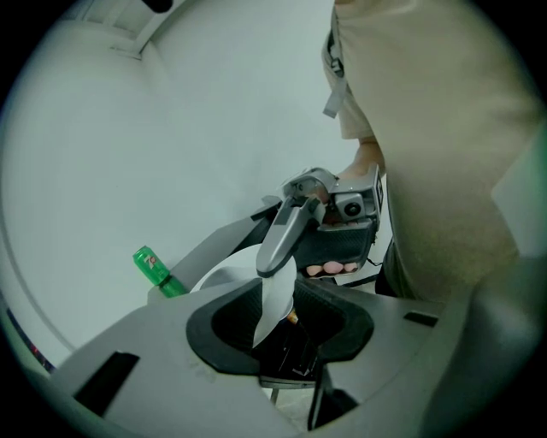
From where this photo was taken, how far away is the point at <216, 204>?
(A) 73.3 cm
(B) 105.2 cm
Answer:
A
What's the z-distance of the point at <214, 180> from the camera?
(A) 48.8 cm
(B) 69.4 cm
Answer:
B
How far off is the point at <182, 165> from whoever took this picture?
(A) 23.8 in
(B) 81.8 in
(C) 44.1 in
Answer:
A
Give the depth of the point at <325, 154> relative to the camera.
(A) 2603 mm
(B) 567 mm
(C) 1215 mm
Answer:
B
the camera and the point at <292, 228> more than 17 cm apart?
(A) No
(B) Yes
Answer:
A
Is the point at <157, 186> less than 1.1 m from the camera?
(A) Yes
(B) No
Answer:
A
